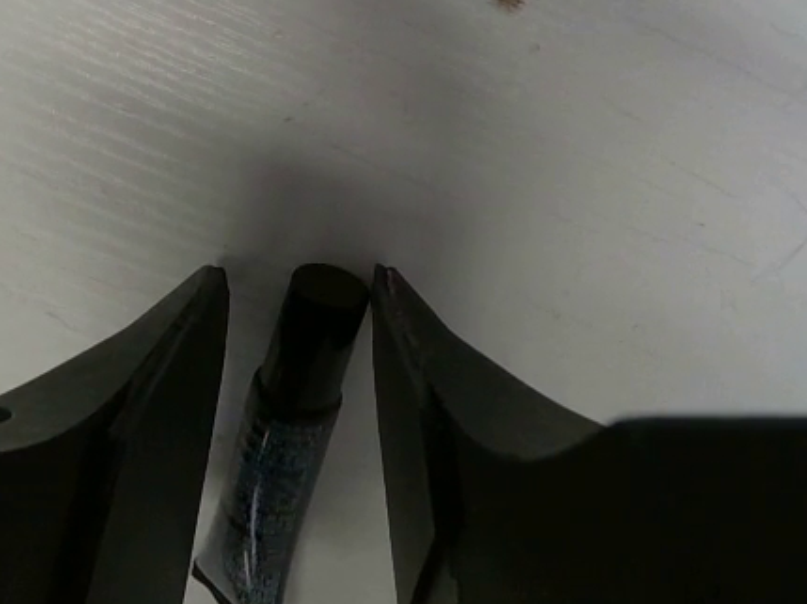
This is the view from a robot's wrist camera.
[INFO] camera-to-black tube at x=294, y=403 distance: 14 centimetres.
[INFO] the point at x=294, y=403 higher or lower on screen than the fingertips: Lower.
